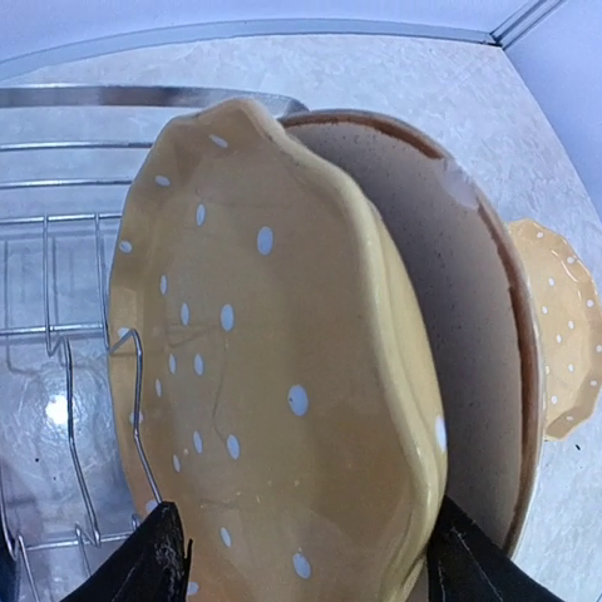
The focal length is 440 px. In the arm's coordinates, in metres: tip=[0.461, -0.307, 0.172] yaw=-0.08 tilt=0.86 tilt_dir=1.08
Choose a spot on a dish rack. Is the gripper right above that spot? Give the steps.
Dish rack: at (11, 335)
Going straight down, the gripper lands at: (183, 472)
Gap right in the image ≈ -0.104 m
Gap up in the image ≈ 0.070 m
Image right, in the arm's axes = (cos(yaw), sin(yaw)) = (cos(-0.08), sin(-0.08)) = (0.997, -0.080)
Image up, in the arm's axes = (-sin(yaw), cos(yaw)) = (0.080, 0.997)
Move = gap right × image right + gap up × image up = -0.104 × (0.997, -0.080) + 0.070 × (0.080, 0.997) = (-0.098, 0.078) m
New position = tip + move = (0.461, -0.307) + (-0.098, 0.078) = (0.363, -0.229) m
Distance to move = √((-0.098)² + 0.078²) = 0.125 m
Lined up (within 0.02 m)? 0.125 ≥ 0.02, so no
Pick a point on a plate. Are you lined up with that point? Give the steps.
Plate: at (568, 310)
Going straight down, the gripper lands at: (183, 472)
Gap right in the image ≈ 0.337 m
Gap up in the image ≈ 0.121 m
Image right, in the arm's axes = (cos(yaw), sin(yaw)) = (cos(-0.08), sin(-0.08)) = (0.997, -0.080)
Image up, in the arm's axes = (-sin(yaw), cos(yaw)) = (0.080, 0.997)
Move = gap right × image right + gap up × image up = 0.337 × (0.997, -0.080) + 0.121 × (0.080, 0.997) = (0.346, 0.094) m
New position = tip + move = (0.461, -0.307) + (0.346, 0.094) = (0.807, -0.213) m
Distance to move = √(0.346² + 0.094²) = 0.359 m
Lined up (within 0.02 m)? 0.359 ≥ 0.02, so no
